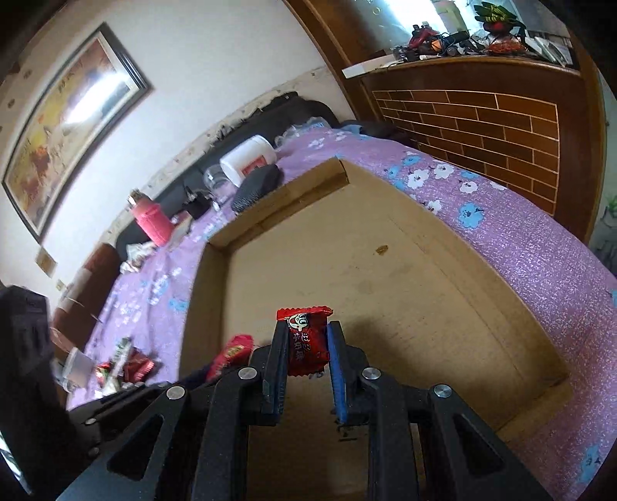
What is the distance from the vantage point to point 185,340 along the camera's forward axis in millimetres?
179

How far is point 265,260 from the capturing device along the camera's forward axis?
26.0 cm

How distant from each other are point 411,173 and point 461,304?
0.15 m

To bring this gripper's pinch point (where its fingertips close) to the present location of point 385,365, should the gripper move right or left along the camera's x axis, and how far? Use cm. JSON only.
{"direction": "right", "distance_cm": 4.6}

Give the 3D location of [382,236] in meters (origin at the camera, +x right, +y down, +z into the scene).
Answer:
(0.067, -0.026, 0.196)

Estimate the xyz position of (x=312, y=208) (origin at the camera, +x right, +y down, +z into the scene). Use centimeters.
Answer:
(1.0, -7.0, 28.5)

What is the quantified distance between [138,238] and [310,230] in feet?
5.70

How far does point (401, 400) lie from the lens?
2.46 inches

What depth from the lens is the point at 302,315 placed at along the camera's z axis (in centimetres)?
11.9

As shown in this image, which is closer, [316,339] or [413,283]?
[316,339]

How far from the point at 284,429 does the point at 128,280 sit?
733mm

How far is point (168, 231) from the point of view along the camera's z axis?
1.936ft

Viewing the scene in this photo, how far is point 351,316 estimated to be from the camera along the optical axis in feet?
0.52

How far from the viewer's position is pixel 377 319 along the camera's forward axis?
147mm

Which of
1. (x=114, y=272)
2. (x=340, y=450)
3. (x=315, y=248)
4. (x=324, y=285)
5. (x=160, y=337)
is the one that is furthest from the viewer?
(x=114, y=272)

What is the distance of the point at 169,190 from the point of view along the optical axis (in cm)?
139.5

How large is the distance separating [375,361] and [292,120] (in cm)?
153.6

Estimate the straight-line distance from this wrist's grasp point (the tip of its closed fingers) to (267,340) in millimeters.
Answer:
64

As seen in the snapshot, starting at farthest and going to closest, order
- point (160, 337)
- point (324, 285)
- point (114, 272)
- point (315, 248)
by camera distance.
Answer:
point (114, 272) → point (160, 337) → point (315, 248) → point (324, 285)

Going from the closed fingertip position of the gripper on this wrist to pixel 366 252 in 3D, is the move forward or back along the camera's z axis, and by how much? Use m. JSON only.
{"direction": "forward", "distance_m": 0.063}

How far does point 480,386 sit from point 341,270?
0.14 meters

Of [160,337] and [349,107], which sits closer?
[160,337]

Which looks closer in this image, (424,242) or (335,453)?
(335,453)

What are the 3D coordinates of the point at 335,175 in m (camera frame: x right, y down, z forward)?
(0.039, -0.112, 0.279)

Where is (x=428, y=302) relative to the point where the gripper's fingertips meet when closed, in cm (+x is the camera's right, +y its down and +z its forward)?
(7.8, -1.3, 0.6)

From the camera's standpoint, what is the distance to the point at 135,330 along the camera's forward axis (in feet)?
1.08

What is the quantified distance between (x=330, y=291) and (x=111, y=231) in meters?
2.17
